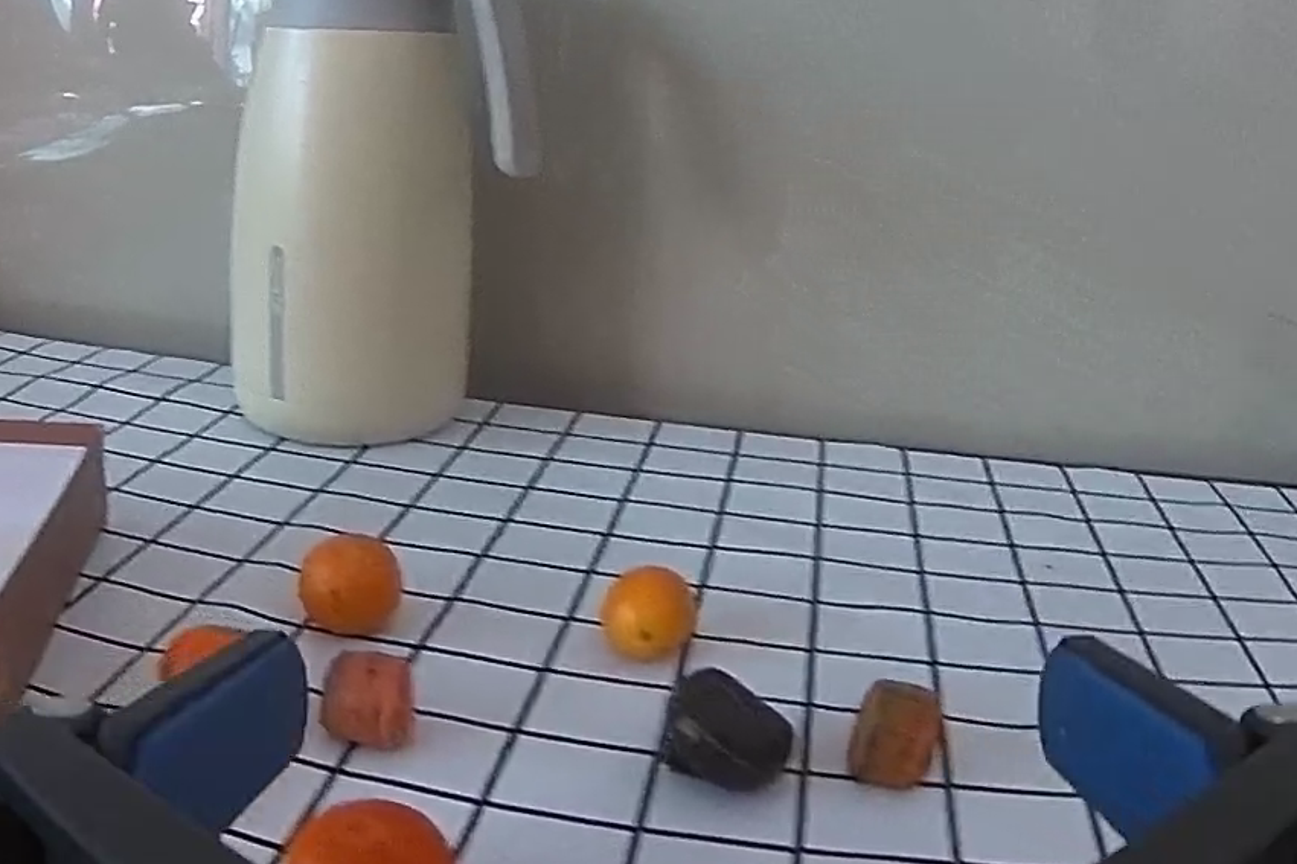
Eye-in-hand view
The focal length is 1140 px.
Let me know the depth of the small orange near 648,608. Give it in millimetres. About 404 mm.
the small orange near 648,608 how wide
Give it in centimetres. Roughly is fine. Just about 4 cm.
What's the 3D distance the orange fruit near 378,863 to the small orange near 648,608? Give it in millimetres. About 170 mm apart.
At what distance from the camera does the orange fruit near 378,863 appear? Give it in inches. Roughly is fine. Close to 10 in.
